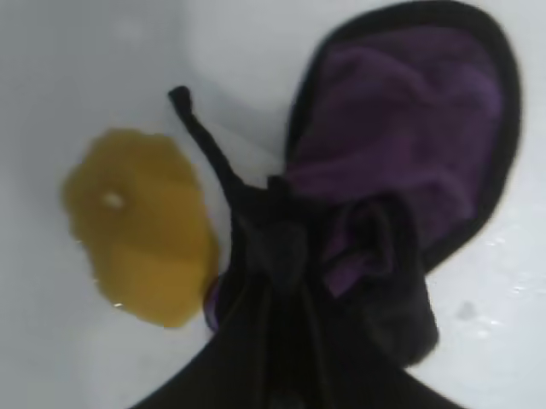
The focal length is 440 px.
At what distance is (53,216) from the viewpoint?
0.174m

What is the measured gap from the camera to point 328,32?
5.73 inches

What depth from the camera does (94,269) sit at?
0.580 ft

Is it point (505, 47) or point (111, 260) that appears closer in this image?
point (505, 47)

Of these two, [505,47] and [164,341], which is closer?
[505,47]

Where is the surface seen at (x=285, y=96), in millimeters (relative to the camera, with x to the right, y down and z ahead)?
(3, -34, 152)

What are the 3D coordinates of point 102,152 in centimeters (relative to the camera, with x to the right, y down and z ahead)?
(-6.5, -1.6, 16.5)

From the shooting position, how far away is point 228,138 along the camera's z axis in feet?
0.519

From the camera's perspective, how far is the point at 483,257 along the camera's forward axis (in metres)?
0.152

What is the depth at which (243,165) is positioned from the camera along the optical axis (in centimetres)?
15.9

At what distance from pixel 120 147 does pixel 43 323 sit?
85 mm

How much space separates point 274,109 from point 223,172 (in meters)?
0.029

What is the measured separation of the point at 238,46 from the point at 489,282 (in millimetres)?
119

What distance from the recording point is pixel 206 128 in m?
0.158

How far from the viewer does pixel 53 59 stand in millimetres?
160

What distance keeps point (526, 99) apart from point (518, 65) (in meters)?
0.011

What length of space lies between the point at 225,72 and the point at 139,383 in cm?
13.2

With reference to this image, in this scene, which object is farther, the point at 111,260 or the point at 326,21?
the point at 111,260

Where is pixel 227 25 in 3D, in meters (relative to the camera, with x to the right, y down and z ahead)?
(-0.017, -0.058, 0.150)

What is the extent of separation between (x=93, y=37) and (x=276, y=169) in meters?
0.080

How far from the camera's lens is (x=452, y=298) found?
157mm
